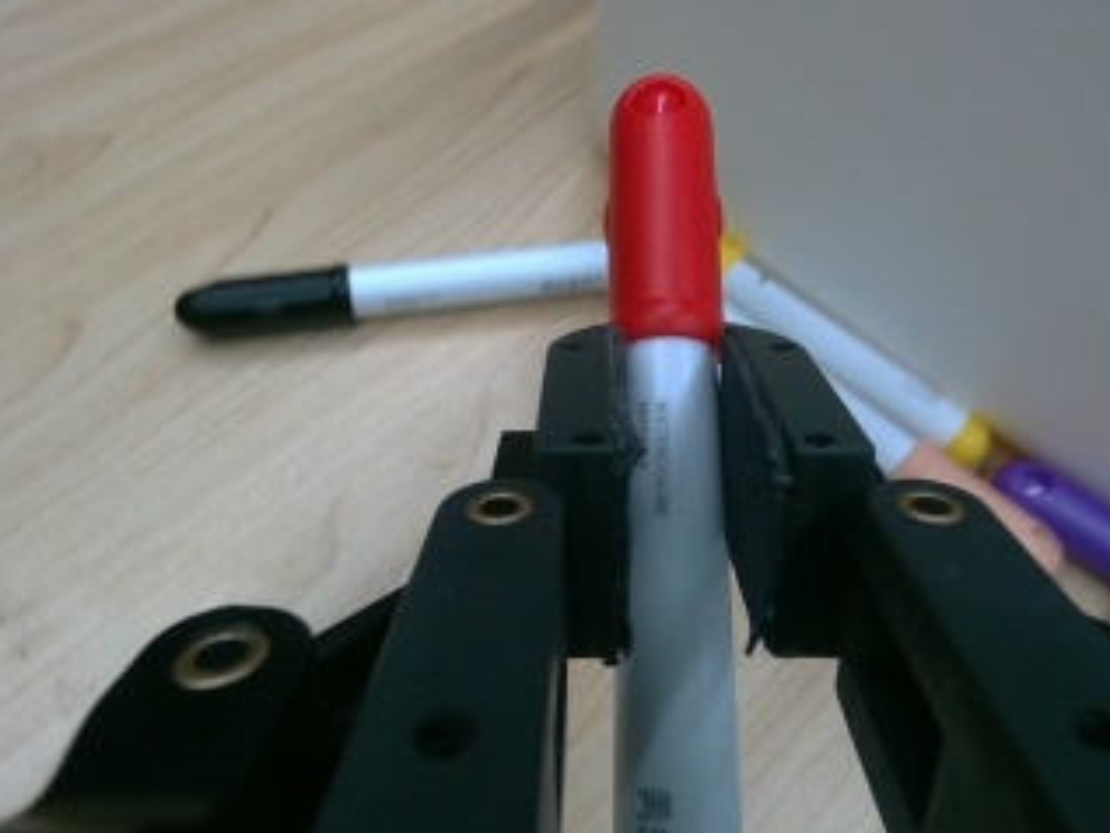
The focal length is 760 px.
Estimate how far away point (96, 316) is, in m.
0.21
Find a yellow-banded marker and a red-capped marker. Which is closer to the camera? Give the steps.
Yellow-banded marker: pixel (859, 358), depth ≈ 21.8 cm
Red-capped marker: pixel (663, 225), depth ≈ 12.1 cm
Compare the depths: 12.1 < 21.8
Closer: red-capped marker
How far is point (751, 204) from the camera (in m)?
0.22
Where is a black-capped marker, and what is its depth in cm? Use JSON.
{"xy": [390, 285], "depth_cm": 21.3}
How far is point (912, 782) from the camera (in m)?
0.07
